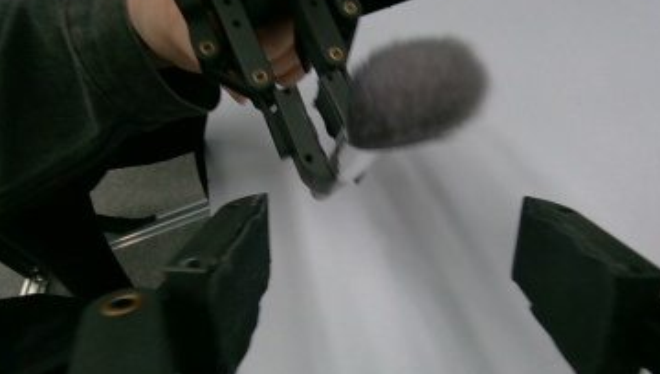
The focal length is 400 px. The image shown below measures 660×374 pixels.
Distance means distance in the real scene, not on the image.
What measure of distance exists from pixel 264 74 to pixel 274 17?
0.054 meters

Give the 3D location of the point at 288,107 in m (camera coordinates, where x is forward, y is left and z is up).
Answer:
(0.155, 0.016, 0.031)

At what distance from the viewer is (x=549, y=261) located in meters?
0.085

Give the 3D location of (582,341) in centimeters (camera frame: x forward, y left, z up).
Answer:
(7.4, -4.9, -3.0)

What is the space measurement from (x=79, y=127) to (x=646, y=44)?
45.8 centimetres

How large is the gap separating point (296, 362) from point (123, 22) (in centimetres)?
22.1

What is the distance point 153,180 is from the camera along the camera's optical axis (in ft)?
4.917

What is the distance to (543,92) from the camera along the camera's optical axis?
1.063 feet

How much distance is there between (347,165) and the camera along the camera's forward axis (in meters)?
0.144

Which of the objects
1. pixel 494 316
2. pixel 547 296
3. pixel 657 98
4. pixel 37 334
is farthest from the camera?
pixel 37 334

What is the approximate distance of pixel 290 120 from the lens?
0.154 meters

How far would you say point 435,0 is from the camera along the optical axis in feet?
1.591

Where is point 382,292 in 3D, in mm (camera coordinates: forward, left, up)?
(240, -32, -64)

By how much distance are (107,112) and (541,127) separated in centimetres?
31.2

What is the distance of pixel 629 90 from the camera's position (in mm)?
300

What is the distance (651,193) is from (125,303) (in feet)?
0.944

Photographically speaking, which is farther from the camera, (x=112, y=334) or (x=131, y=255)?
(x=131, y=255)

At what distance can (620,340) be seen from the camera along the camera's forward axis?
6.7cm

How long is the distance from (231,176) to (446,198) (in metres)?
0.183

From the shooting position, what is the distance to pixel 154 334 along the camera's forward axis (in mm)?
62

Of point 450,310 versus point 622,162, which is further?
point 622,162

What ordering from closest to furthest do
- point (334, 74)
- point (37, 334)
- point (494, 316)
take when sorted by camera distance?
point (334, 74)
point (494, 316)
point (37, 334)
